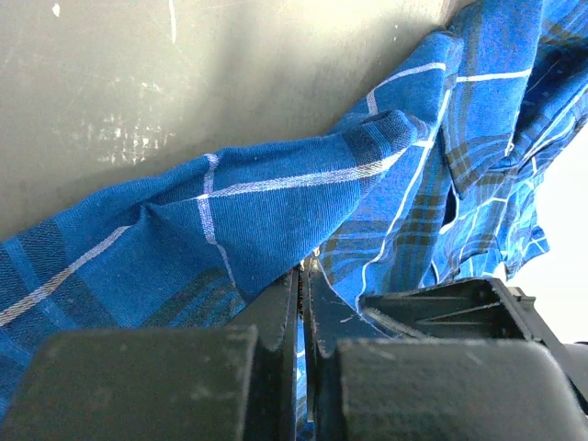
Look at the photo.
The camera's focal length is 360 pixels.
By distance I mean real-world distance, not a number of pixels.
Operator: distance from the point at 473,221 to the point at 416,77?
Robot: 265 mm
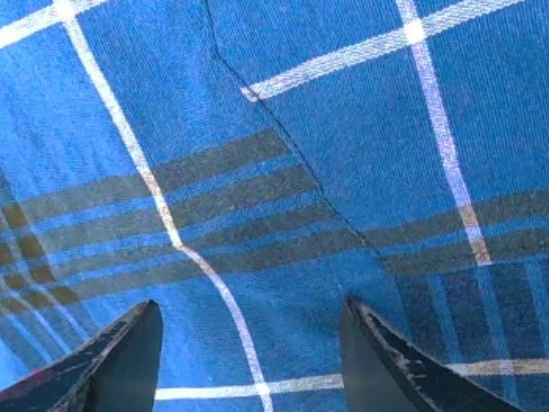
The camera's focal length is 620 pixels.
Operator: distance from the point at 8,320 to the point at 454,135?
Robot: 144 mm
